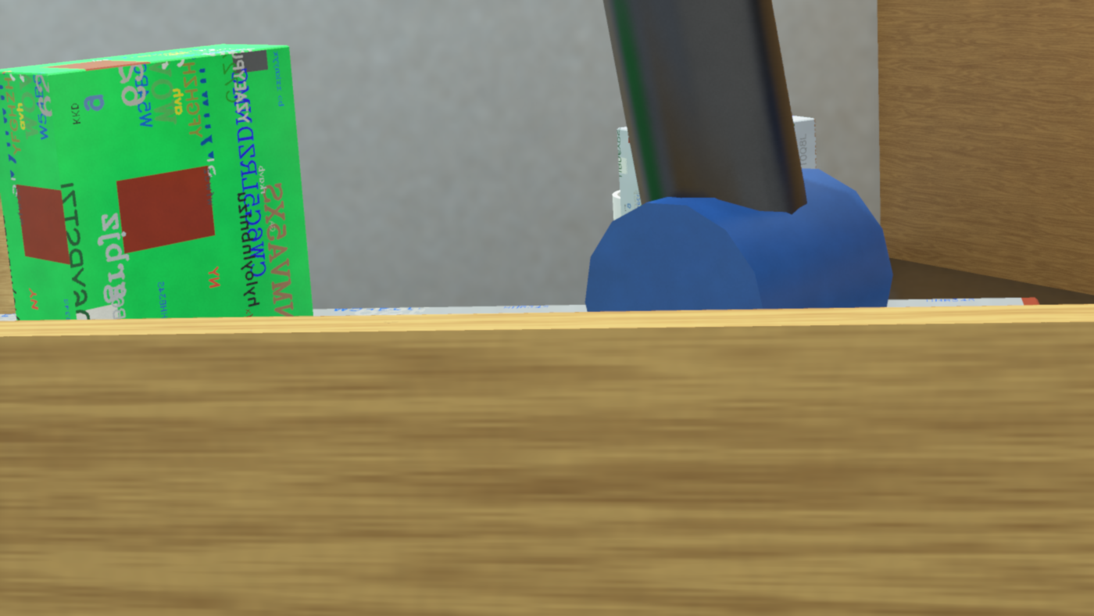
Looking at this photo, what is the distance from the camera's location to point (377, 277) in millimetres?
4312

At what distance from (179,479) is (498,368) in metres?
0.104

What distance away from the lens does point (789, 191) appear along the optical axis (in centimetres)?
82.5

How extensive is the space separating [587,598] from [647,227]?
34.0 cm

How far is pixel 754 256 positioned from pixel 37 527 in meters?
0.371

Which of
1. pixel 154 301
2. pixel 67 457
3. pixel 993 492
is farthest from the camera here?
pixel 154 301

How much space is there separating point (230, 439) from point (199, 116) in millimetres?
435

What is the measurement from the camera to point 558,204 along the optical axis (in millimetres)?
4577

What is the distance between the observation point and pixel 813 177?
870 millimetres

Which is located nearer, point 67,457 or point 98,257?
point 67,457

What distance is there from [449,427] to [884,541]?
0.412 feet

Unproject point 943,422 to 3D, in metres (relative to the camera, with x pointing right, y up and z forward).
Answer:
(0.107, -0.031, 0.469)

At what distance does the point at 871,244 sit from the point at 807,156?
0.206 meters

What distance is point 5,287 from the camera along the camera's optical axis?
7.631 ft

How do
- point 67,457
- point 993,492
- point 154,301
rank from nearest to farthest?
point 993,492 < point 67,457 < point 154,301

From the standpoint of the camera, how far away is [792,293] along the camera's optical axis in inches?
31.51

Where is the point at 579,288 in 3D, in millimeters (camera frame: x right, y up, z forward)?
(87, 53, 4656)

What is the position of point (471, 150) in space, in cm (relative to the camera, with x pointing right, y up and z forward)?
(-19.1, 39.9, 440.5)

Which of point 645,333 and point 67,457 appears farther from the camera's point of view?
point 67,457

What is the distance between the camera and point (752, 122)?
0.813m

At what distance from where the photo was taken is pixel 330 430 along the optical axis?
50.2 cm

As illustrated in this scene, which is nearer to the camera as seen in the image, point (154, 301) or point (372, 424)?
point (372, 424)

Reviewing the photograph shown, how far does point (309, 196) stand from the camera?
13.699 ft
